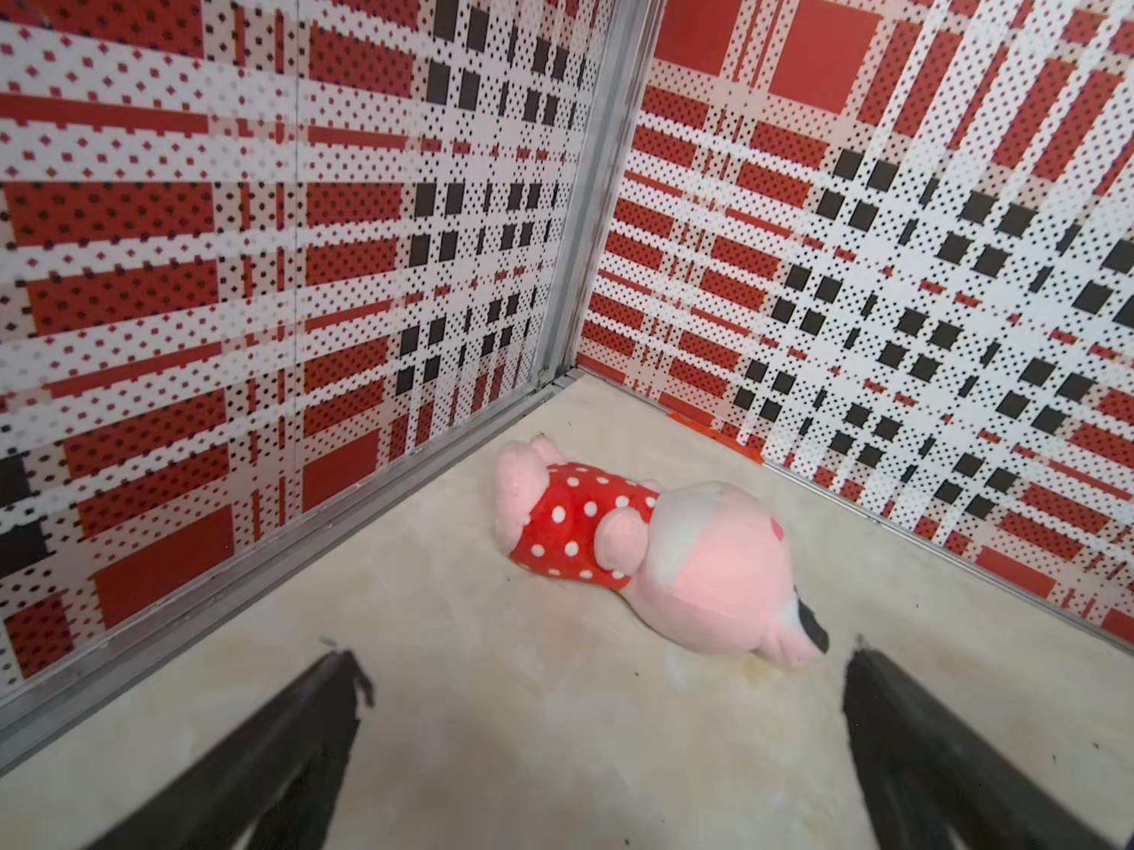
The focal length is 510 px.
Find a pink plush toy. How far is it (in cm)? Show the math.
Pixel: (689, 548)
Opposite edges: (495, 511), (793, 588)
Size in the image = sqrt((793 - 495)**2 + (588 - 511)**2) = 308 px
True size ~ 17.0 cm
Distance from the camera = focal length * true size / size in the image = 510 * 17.0 / 308 = 28.1 cm
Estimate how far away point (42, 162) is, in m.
0.181
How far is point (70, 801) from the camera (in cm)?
18.6
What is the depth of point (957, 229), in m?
0.446
